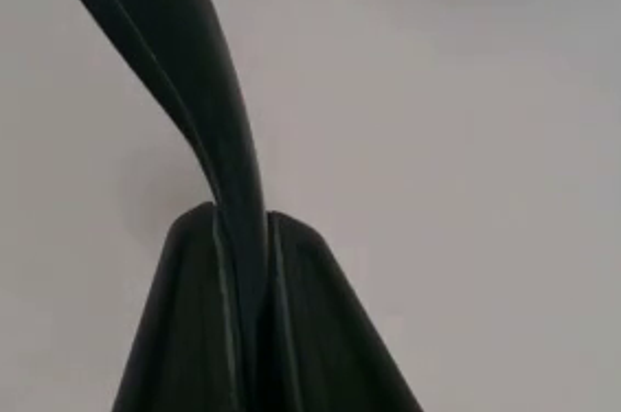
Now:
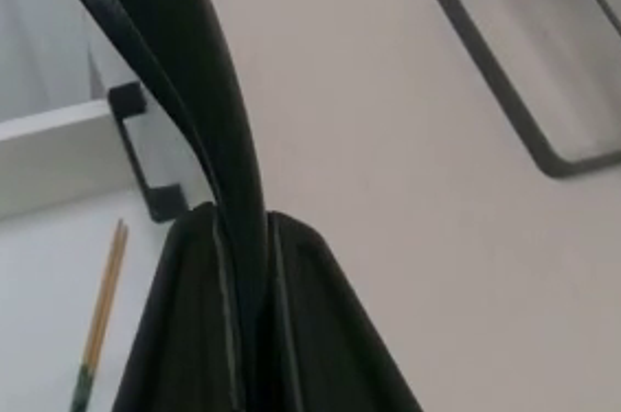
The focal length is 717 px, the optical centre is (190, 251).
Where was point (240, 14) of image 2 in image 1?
out of view
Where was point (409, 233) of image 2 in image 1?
[25, 40]
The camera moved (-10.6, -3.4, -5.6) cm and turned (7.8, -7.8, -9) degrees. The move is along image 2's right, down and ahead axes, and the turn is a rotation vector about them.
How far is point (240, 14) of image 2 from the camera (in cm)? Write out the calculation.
Match in image 1: out of view, so can't triangulate
Estimated depth ≈ 34.6 cm
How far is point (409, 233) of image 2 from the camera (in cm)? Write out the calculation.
Match in image 1: (25, 40)
Lens distortion: small
With the camera's turn undone = (25, 40) rotated by (-7.8, 7.8, 9) degrees = (154, 131)
Parallax in x = 154 - 409 = -255 px
Pixels from centre = 154 - 190 = -36 px
Depth = (focal length * move right - pixels from centre * move ahead) / parallax = (717 * (-10.6) - (-36) * (-5.6)) / (-255) = (-7600.2 - 201.6) / (-255) = -7801.8 / (-255) = 30.6 cm
